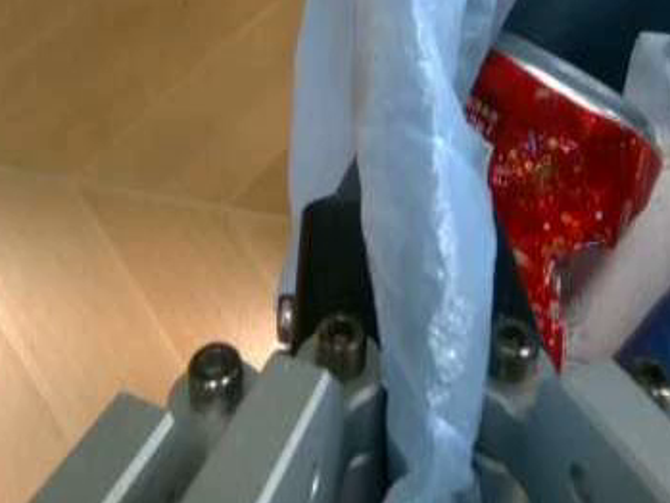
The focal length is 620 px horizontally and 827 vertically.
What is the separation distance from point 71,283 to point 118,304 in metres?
0.058

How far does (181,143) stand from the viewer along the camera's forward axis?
0.844 meters

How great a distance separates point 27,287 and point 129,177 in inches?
6.17

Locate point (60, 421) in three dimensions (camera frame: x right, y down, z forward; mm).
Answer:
(-324, 149, 754)

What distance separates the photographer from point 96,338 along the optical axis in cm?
78.0

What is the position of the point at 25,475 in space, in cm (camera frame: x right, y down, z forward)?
(-35.1, 18.9, 72.8)

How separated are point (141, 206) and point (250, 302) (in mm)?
172

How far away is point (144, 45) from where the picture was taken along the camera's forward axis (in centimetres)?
84.3

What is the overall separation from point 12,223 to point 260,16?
1.289 ft

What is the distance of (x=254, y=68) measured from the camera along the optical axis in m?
0.890

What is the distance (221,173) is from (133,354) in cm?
21.1

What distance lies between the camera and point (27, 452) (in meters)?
0.738

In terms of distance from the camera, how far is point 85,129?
2.640 ft

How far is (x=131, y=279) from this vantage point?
802mm

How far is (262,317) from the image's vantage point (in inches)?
33.45

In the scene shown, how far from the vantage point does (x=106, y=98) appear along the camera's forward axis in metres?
0.817

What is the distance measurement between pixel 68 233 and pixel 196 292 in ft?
0.554

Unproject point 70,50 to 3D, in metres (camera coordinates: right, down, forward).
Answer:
(-0.349, -0.199, 0.810)
